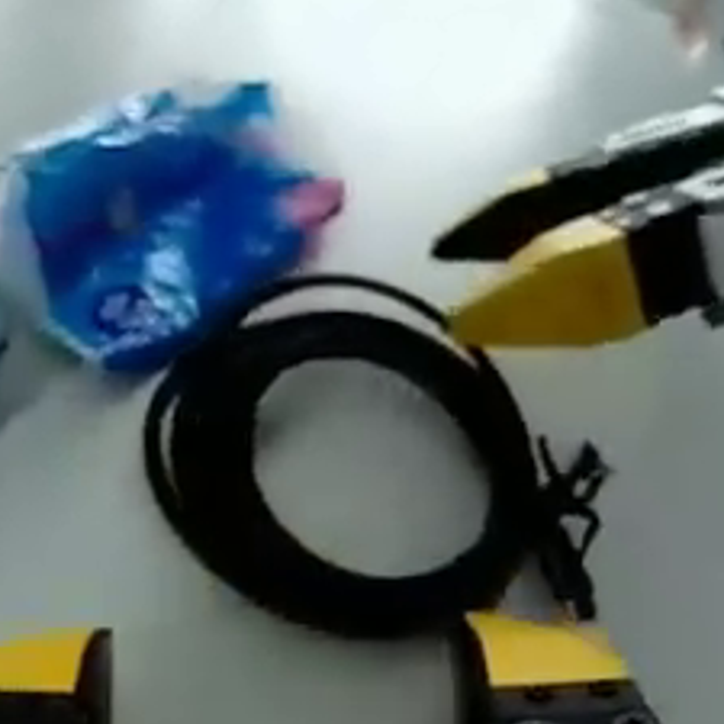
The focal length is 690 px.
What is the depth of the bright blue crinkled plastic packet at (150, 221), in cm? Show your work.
Real size ≈ 7.3 cm
Edge pixels: (77, 123), (219, 314)
Apparent size = sqrt((219 - 77)^2 + (314 - 123)^2) = 238 px
Depth = focal length * real size / apparent size = 690 * 7.3 / 238 = 21.2 cm
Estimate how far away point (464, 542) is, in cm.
17.8
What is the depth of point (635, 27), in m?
0.90
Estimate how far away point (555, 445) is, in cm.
21.2
